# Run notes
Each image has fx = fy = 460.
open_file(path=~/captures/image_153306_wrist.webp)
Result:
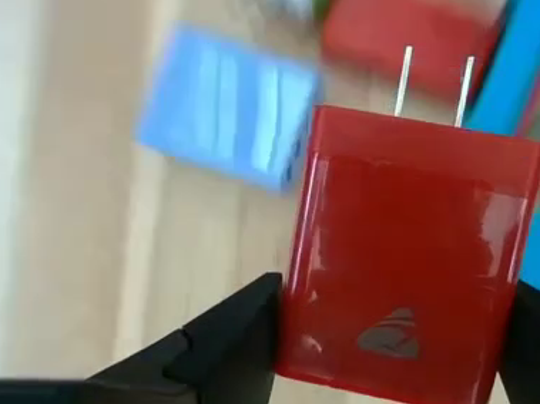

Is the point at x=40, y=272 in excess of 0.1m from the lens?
Yes.
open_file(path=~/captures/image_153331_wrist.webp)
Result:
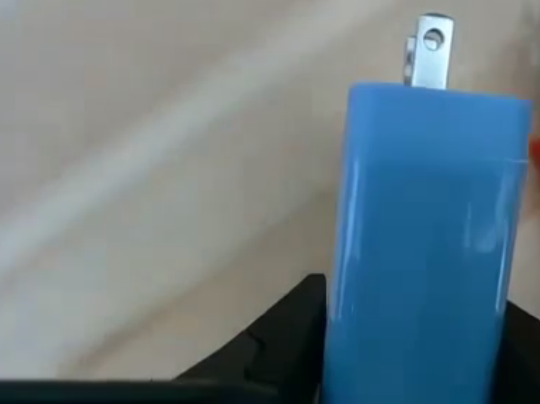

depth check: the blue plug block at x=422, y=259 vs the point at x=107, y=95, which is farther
The point at x=107, y=95.
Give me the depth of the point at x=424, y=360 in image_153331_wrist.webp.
I'd say 0.066m.
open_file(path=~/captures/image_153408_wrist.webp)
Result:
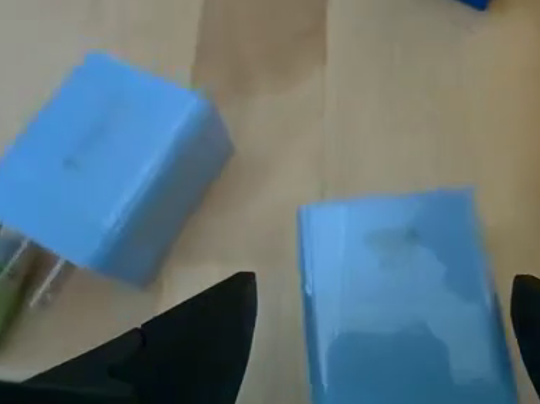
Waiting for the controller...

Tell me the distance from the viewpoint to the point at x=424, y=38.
Roughly 0.160m.
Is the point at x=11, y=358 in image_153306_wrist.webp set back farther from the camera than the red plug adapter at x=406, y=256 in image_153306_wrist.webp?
Yes.
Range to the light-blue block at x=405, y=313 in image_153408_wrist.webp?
Approximately 0.094m.
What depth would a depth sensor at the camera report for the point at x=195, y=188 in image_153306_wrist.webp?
That's 0.205m.
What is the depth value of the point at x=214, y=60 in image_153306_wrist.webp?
I'd estimate 0.182m.
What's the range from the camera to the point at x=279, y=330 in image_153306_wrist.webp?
Around 0.093m.
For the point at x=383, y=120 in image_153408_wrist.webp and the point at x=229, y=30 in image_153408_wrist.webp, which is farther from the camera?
Farther: the point at x=229, y=30 in image_153408_wrist.webp
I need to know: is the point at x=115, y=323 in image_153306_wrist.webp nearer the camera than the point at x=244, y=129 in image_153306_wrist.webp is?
No.
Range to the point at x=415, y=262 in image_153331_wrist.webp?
Close to 0.066m.
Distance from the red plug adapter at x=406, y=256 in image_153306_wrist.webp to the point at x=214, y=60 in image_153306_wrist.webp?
Close to 0.125m.
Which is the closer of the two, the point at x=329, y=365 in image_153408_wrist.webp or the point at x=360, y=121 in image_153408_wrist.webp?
The point at x=329, y=365 in image_153408_wrist.webp is closest.
